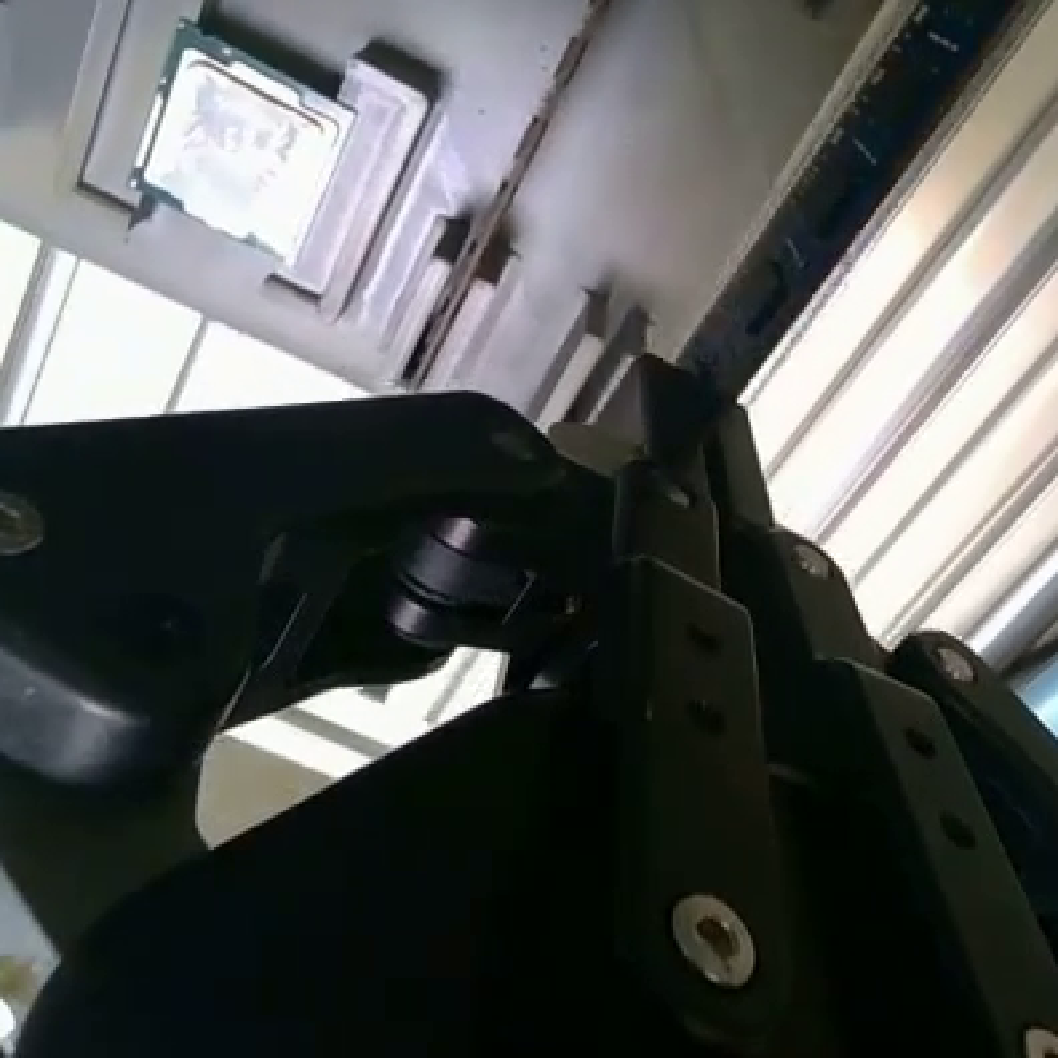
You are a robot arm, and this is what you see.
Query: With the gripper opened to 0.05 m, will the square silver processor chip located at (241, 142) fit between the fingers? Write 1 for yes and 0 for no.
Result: 1
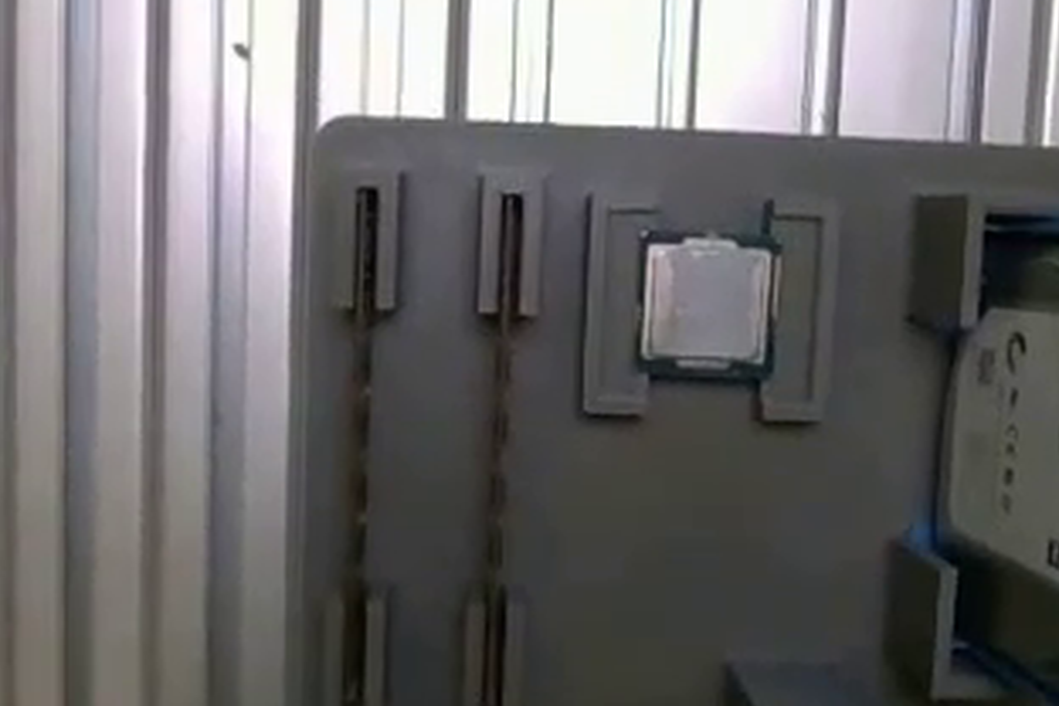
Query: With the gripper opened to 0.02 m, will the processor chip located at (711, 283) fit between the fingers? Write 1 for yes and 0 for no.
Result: 0
